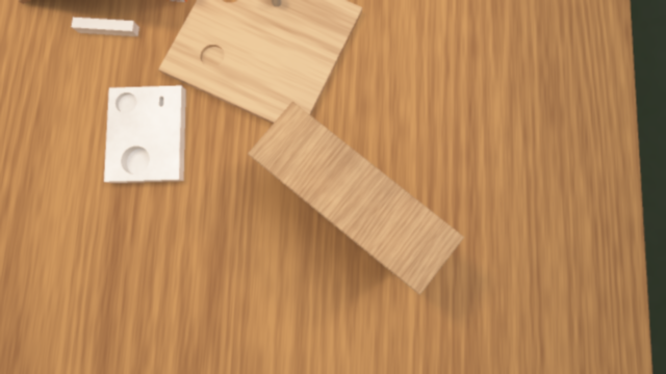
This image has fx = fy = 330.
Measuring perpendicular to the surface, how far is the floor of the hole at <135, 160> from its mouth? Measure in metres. 0.011
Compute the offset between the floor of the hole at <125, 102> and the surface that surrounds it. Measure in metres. 0.006
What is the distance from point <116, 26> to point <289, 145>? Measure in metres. 0.287
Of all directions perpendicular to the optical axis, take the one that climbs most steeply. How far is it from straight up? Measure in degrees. 83
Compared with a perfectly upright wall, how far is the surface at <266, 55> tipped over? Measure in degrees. 90
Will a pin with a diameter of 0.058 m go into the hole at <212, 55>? nope
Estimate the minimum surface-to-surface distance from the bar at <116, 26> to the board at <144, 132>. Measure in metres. 0.067
